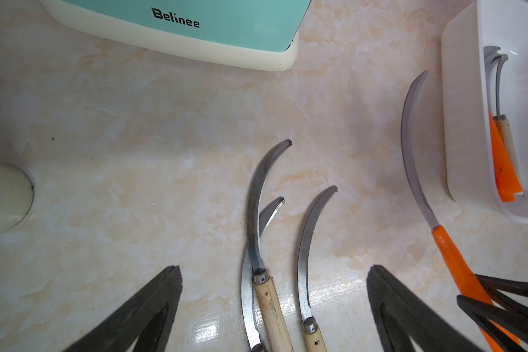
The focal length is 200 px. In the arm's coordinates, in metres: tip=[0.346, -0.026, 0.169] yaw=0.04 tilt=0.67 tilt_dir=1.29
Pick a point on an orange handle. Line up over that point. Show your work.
Orange handle: pixel (472, 290)
Going straight down, the gripper lands at: (240, 230)
Offset right in the image ≈ 0.223 m
Offset up in the image ≈ -0.050 m
Image right, in the arm's axes = (cos(yaw), sin(yaw)) = (cos(0.04), sin(0.04)) = (0.999, 0.040)
Image up, in the arm's axes = (-sin(yaw), cos(yaw)) = (-0.040, 0.999)
Move = offset right · image right + offset up · image up = 0.223 · (0.999, 0.040) + (-0.050) · (-0.040, 0.999) = (0.225, -0.041) m
New position = tip + move = (0.346, -0.026) + (0.225, -0.041) = (0.571, -0.067) m
Distance to move = √(0.225² + (-0.041)²) = 0.229 m
Lined up already (within 0.02 m)? 0.229 ≥ 0.02, so no
